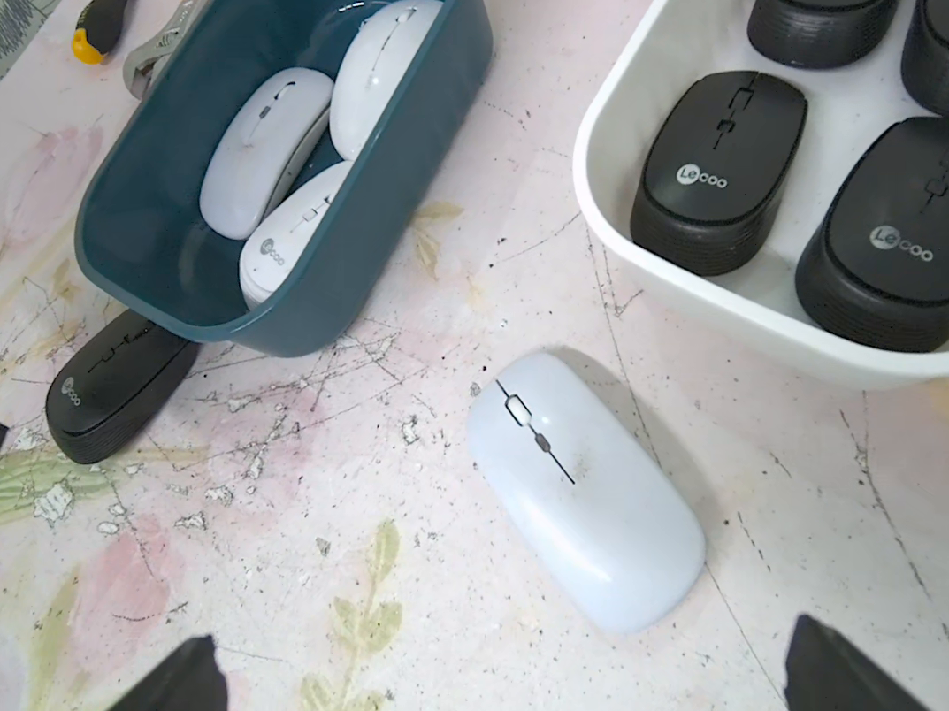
What width must the gripper clear to close on the mouse near (582,485)? (in inches) Use a full sentence.
Answer:
From the image, the width of the mouse near (582,485) is estimated at 2 inches.
Tell me how far into the scene the blue box near (175,176) sits, measured from the camera. (in inches) Use a full sentence.
Answer:
The picture puts the blue box near (175,176) at a depth of 14 inches.
